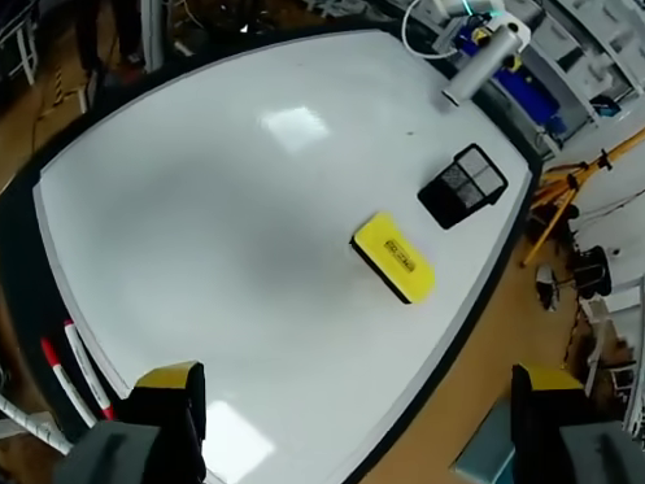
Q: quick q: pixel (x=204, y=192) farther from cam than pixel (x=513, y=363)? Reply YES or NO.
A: NO
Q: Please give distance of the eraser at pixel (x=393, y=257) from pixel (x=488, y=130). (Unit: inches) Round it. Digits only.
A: 19
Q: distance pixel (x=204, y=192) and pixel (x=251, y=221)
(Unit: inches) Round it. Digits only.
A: 3
